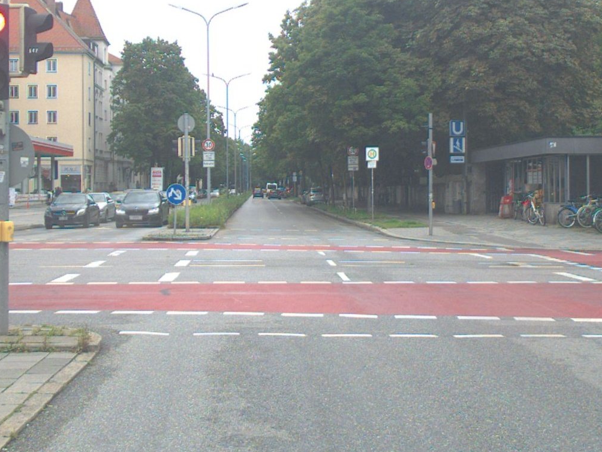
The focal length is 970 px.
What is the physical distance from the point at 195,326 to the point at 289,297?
333 centimetres

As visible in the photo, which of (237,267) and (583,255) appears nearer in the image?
(237,267)

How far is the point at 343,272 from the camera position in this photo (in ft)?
58.3

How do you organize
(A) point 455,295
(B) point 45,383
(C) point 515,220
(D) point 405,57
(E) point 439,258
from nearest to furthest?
1. (B) point 45,383
2. (A) point 455,295
3. (E) point 439,258
4. (C) point 515,220
5. (D) point 405,57

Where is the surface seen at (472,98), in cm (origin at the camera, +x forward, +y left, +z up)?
(4629, -820, 583)

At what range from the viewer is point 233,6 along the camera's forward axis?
49382 millimetres

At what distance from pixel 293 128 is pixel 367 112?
1000 centimetres

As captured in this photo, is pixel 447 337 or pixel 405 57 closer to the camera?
pixel 447 337

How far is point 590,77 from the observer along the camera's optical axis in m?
48.1

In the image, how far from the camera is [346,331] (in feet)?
34.7

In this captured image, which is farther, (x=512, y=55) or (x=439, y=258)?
(x=512, y=55)

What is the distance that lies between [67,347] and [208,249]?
51.0ft

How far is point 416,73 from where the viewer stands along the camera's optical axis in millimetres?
48829

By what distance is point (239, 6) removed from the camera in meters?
49.4

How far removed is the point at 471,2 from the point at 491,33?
5.77ft

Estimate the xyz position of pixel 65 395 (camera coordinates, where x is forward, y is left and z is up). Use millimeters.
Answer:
(7100, 1721, -1178)

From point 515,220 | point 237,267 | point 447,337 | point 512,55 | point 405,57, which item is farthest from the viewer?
point 405,57

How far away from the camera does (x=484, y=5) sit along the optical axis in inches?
1791

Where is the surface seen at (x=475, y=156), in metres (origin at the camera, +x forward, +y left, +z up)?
(46.97, -8.43, 3.21)

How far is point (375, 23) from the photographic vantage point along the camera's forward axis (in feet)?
157

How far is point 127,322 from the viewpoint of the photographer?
1122cm

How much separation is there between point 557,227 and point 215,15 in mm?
22917

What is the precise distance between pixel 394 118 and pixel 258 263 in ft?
92.5
